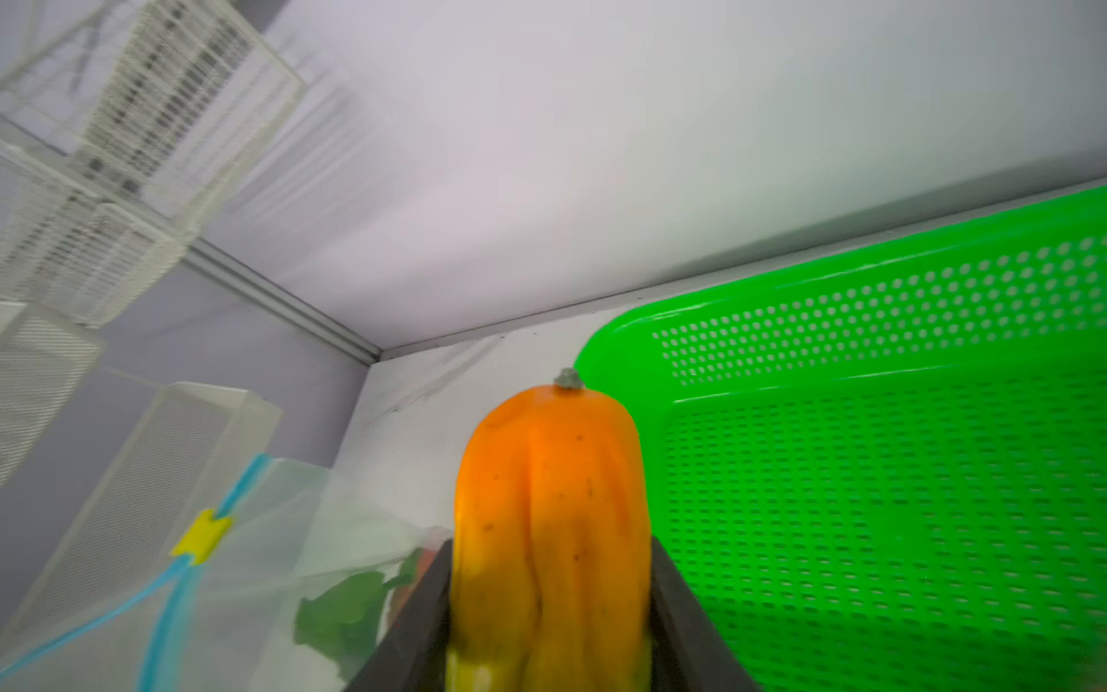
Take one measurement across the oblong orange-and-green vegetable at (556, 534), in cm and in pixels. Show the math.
Real span ≈ 3.8 cm
Edge pixels: (454, 534), (651, 535)
Span in pixels = √((651 - 454)² + (535 - 534)²) = 197 px
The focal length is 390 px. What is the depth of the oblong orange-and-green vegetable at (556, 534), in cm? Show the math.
Depth = focal length × real span / span in pixels = 390 × 3.8 / 197 = 7.5 cm
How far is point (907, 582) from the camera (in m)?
0.22
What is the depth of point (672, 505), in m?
0.31
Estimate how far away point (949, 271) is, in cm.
22.4
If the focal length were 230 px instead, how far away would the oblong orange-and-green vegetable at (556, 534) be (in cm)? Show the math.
Depth = focal length × real span / span in pixels = 230 × 3.8 / 197 = 4.4 cm
